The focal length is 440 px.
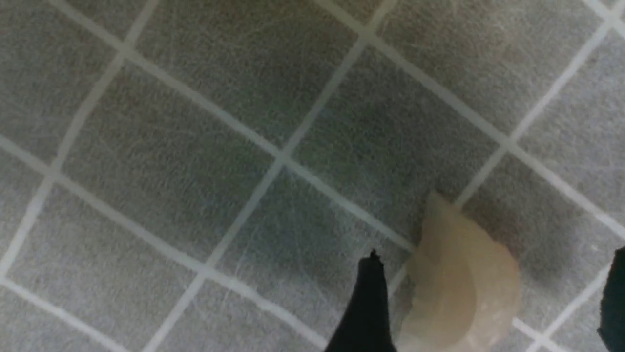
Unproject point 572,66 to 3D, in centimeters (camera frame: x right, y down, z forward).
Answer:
(6.7, -3.2, 11.9)

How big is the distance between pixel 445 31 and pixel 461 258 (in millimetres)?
60

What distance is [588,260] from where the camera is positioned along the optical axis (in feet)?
0.432

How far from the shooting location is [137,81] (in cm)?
11.8

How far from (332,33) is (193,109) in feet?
0.138

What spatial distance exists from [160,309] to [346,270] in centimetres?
5.7

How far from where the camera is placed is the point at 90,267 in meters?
0.130

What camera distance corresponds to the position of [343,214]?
128 millimetres

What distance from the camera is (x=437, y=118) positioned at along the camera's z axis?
0.121m

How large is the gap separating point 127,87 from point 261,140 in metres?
0.038

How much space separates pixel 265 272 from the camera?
13.2cm

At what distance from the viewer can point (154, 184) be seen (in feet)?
0.409

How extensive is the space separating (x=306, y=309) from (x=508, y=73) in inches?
3.47

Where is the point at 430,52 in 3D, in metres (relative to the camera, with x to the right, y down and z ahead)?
(0.029, -0.035, 0.118)

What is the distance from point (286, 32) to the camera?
4.55 inches

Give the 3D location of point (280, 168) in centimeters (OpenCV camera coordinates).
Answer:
(-1.2, -0.4, 12.4)

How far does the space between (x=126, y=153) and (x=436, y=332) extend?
3.94 inches

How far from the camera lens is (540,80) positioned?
0.120m
